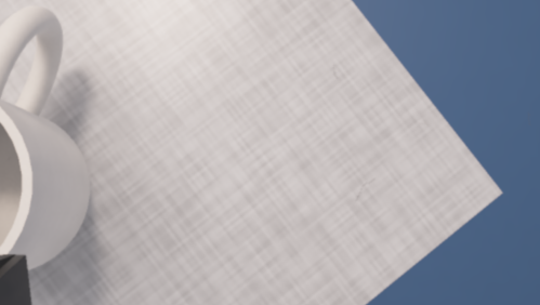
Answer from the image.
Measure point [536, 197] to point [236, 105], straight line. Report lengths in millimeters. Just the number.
137
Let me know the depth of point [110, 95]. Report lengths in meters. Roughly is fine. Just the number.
0.29
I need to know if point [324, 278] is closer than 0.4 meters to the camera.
Yes.
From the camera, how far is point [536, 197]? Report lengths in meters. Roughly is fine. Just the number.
0.29
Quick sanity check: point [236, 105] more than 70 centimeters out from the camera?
No.
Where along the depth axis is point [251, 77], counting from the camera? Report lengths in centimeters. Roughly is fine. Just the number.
29
